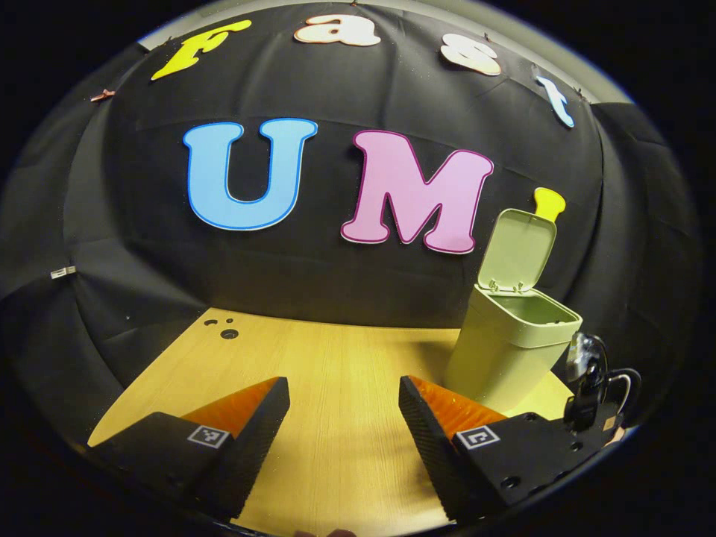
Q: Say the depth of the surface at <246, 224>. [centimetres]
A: 51.0 cm
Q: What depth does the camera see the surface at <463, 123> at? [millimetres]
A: 432 mm
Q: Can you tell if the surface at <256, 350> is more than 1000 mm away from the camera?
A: No
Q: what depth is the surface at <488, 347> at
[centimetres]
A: 37.1 cm
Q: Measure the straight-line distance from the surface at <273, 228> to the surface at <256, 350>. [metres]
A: 0.363 m
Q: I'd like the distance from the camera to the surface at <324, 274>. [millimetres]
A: 613 mm
